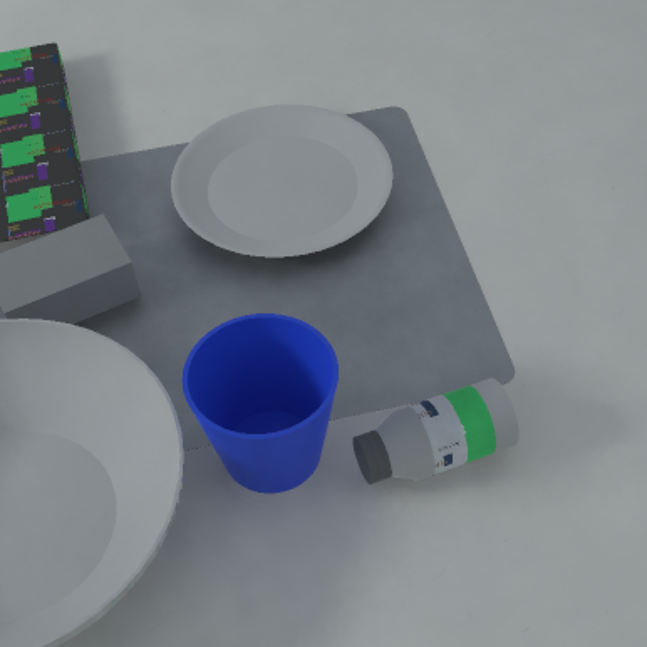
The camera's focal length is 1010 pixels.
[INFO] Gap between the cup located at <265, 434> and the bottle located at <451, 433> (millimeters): 16
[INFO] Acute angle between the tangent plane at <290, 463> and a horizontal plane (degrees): 81
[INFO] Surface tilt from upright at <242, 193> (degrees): 90
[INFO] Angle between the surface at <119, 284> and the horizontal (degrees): 90
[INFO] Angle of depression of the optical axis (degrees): 50
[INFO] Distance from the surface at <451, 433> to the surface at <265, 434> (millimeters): 115
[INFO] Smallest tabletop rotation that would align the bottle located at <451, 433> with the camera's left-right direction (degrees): 21
